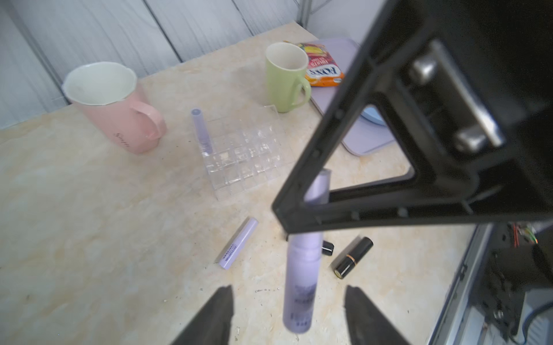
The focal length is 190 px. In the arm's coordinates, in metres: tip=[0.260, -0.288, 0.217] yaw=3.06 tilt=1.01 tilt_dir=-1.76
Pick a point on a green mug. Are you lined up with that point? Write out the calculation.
Green mug: pixel (287, 60)
Where the gripper would land if lowered straight down: (258, 300)
Error right in the image ~ 0.027 m
Error up in the image ~ 0.393 m
Image right, in the arm's axes = (cos(yaw), sin(yaw)) = (cos(3.06), sin(3.06)) = (-0.997, 0.082)
Image up, in the arm's axes = (-sin(yaw), cos(yaw)) = (-0.082, -0.997)
Move = error right * image right + error up * image up = 0.027 * (-0.997, 0.082) + 0.393 * (-0.082, -0.997) = (-0.059, -0.390) m
Goal = tip + move = (0.260, -0.288) + (-0.059, -0.390) = (0.201, -0.678) m
Distance to move = sqrt((-0.059)**2 + (-0.390)**2) = 0.394 m
Lined up (within 0.02 m)? 0.394 >= 0.02, so no
